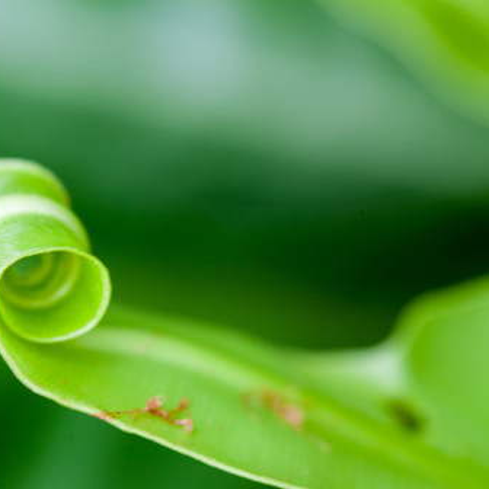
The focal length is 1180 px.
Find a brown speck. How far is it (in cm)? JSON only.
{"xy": [157, 412], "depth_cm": 18.4}
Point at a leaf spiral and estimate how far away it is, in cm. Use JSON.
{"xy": [15, 252], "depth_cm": 17.3}
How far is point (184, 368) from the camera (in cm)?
20.3
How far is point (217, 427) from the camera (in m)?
0.190
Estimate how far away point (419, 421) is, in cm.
24.0
